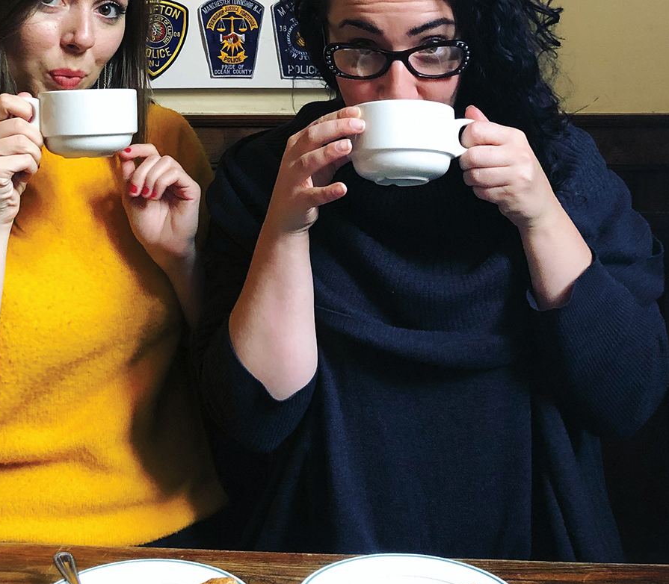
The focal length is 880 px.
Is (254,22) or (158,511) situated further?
(254,22)

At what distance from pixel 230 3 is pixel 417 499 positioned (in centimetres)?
102

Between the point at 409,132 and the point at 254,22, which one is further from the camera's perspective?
the point at 254,22

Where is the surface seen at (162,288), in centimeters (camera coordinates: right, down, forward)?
(-23, -1, 120)

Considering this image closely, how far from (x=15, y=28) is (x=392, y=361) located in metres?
0.64

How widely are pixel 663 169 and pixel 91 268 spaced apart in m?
1.03

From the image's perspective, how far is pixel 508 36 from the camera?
1.09 meters

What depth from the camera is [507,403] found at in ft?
3.65

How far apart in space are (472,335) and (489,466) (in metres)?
0.17

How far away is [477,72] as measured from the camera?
1123 millimetres

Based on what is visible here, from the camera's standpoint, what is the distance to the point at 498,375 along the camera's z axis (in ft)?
3.66

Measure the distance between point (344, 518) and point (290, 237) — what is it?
355mm

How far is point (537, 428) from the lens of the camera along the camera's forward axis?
3.68 ft

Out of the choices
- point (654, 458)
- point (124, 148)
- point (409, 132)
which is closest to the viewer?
point (409, 132)

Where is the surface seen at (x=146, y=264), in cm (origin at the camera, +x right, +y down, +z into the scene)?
(-26, -4, 120)

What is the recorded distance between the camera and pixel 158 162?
112 cm

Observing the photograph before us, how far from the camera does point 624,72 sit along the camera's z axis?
1620 mm

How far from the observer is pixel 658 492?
1581mm

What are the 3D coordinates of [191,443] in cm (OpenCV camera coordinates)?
(-20, 21, 126)

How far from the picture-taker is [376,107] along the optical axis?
86 cm

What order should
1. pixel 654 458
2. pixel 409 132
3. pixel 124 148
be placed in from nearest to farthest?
pixel 409 132
pixel 124 148
pixel 654 458

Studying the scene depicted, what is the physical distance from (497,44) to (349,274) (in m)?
0.35

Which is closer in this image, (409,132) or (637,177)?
(409,132)
